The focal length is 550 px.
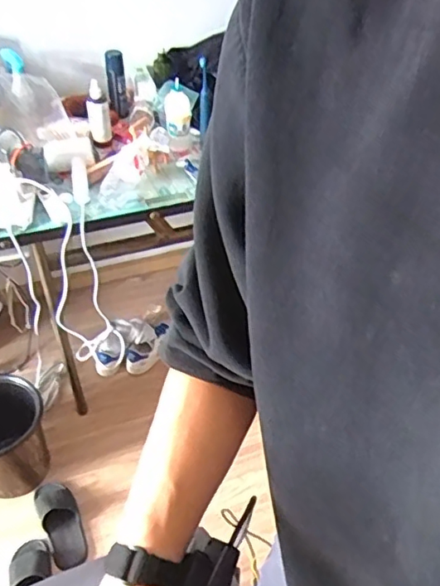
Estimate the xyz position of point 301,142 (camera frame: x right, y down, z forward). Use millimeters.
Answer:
(42, -77, 286)

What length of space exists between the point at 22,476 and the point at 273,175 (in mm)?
1443

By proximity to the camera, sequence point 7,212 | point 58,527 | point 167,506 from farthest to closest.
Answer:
point 58,527
point 7,212
point 167,506

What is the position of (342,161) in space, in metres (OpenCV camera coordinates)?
(0.061, -0.065, 0.273)

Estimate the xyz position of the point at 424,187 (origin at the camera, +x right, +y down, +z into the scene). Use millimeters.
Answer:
(89, -46, 239)

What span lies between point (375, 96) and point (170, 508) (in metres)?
0.32

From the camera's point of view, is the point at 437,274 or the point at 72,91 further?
the point at 72,91

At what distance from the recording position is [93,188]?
4.526ft

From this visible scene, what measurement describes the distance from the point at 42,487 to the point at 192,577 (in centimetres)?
128.8

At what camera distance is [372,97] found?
0.25m

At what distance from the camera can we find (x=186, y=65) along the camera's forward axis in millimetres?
1679

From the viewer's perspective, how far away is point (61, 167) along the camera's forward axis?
1.41 meters

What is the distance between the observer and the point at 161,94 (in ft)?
5.37

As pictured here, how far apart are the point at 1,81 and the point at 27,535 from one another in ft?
3.96

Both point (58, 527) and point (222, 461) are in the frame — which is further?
point (58, 527)

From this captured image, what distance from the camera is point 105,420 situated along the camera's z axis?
5.884 ft

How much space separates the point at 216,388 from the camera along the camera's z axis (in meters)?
0.44

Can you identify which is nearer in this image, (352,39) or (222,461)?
(352,39)

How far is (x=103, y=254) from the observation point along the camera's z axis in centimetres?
166.8

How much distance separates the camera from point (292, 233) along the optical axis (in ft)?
1.00

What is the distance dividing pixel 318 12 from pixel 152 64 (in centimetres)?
157.1

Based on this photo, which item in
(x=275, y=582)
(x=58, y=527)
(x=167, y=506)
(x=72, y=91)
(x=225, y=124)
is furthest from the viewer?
(x=72, y=91)

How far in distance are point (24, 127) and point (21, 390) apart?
2.309ft
